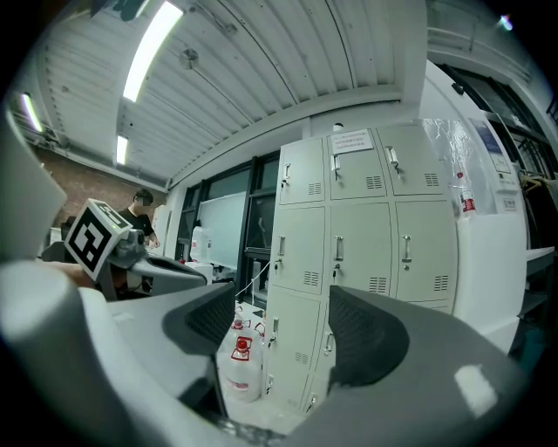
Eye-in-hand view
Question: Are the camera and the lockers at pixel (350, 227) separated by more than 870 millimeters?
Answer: no

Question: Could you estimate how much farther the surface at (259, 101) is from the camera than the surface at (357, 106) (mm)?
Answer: 265 millimeters

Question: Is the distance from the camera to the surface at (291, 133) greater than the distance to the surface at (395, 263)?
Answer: yes

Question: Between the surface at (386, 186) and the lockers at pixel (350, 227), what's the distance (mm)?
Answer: 257 millimeters

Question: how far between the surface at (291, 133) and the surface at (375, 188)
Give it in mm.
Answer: 1465 millimeters

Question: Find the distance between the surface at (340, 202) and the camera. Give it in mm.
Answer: 588 millimeters

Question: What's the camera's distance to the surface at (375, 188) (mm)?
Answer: 518 millimeters

